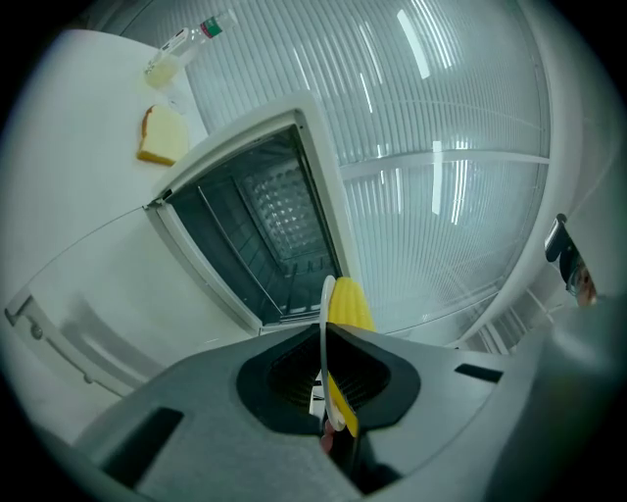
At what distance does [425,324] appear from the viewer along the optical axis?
94.9 centimetres

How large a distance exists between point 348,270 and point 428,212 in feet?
1.50

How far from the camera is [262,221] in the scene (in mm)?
423

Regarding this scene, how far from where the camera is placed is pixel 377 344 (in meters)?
0.07

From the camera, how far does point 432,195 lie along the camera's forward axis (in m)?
0.41

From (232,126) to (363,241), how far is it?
0.48 m

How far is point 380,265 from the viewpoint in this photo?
576mm

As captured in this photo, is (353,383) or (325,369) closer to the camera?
(353,383)

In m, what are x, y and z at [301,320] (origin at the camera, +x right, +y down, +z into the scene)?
(-0.032, 0.147, 0.302)

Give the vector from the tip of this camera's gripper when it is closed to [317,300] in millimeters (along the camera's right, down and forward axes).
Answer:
(-4, 58, 221)

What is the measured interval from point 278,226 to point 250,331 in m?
0.30

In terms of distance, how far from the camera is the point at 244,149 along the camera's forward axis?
0.458ft

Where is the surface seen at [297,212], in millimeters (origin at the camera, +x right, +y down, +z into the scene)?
(-54, -116, 421)

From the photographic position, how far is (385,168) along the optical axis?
36.6cm

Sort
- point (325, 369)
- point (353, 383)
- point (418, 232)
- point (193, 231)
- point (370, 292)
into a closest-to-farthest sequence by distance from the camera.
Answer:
point (353, 383) → point (325, 369) → point (193, 231) → point (418, 232) → point (370, 292)

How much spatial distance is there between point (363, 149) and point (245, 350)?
45.9cm

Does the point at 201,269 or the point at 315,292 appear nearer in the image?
the point at 201,269

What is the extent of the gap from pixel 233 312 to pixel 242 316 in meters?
0.02

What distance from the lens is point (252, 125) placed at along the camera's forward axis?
0.378 feet

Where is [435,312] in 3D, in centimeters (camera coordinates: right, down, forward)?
(85.9, 43.4, 85.2)

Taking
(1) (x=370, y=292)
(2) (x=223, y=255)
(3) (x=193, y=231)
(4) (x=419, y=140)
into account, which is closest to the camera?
(3) (x=193, y=231)

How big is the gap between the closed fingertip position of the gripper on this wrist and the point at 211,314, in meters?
0.23

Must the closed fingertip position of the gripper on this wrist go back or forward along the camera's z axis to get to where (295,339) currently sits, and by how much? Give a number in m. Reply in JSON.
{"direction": "back", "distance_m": 0.030}

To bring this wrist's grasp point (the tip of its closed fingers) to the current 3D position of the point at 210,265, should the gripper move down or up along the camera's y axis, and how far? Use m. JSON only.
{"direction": "up", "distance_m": 0.031}

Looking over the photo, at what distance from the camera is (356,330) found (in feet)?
0.30

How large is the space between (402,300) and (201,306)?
2.850ft

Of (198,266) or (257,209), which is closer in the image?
(198,266)
